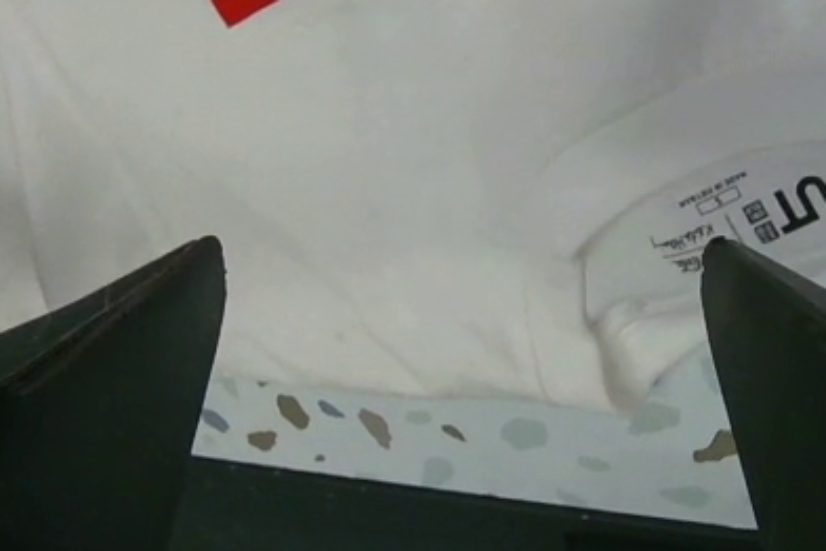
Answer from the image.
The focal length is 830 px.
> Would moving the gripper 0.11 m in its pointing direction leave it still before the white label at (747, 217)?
No.
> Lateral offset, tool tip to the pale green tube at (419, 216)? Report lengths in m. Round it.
No pale green tube in view.
